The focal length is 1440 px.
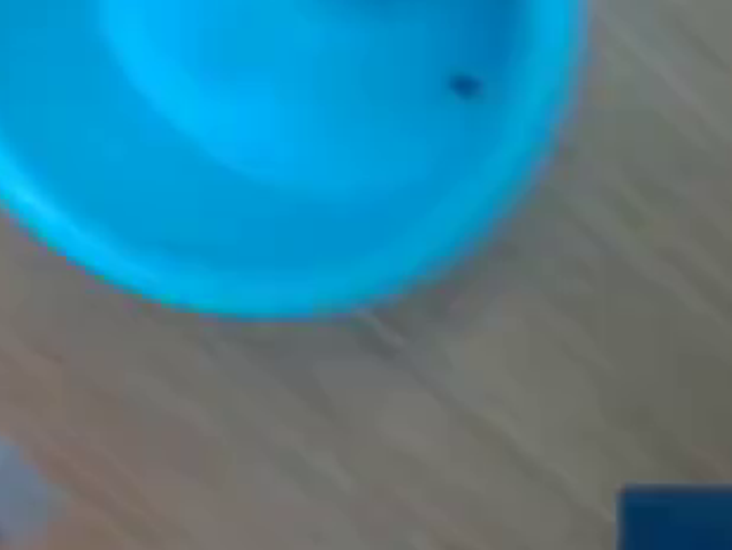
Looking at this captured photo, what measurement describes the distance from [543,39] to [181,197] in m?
0.081

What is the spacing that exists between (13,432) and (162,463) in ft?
0.104

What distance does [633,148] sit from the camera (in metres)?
0.276

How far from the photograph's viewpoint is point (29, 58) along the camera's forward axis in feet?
0.799

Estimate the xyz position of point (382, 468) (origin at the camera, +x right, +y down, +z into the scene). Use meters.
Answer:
(0.003, 0.039, 0.297)

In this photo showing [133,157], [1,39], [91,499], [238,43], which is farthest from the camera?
[91,499]

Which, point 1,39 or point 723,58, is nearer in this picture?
point 1,39

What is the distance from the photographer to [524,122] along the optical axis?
0.203 metres

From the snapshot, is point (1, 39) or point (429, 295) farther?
point (429, 295)

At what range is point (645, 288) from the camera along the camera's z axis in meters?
0.281

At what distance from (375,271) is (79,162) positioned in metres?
0.058

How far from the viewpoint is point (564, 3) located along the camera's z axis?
0.200 metres

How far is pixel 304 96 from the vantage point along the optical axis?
0.278 meters

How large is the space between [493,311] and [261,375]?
0.049 m

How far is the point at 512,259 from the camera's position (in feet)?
0.931

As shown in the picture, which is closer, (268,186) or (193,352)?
(268,186)

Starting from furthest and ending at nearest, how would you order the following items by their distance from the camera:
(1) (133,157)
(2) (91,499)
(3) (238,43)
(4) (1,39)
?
(2) (91,499)
(3) (238,43)
(1) (133,157)
(4) (1,39)

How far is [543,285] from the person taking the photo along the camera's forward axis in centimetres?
28.4

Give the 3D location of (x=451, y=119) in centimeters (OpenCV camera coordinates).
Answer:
(1.6, -2.9, 27.2)

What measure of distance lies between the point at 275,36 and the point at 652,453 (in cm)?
11.1

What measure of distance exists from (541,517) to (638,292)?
0.050 metres

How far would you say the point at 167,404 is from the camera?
0.301 metres

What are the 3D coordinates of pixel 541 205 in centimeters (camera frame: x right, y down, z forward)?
(3.4, -1.4, 28.1)
